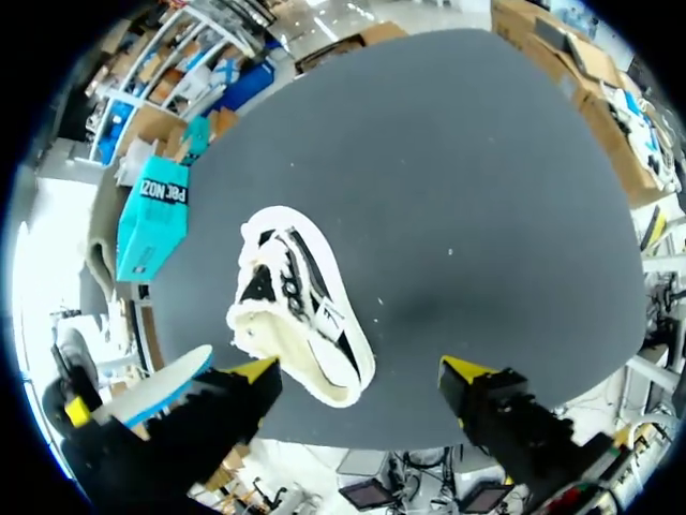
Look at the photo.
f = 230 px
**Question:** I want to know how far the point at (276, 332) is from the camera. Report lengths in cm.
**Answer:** Roughly 23.4 centimeters.

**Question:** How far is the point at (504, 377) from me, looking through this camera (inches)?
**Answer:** 2.5 inches.

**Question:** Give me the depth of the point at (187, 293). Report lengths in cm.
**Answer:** About 41.5 centimeters.

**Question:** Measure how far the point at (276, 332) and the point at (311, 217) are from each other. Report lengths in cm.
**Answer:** Around 15.6 centimeters.

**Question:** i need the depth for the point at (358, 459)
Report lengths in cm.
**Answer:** The camera is 83.4 centimeters from the point at (358, 459).

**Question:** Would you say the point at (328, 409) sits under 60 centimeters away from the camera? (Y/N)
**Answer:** Y

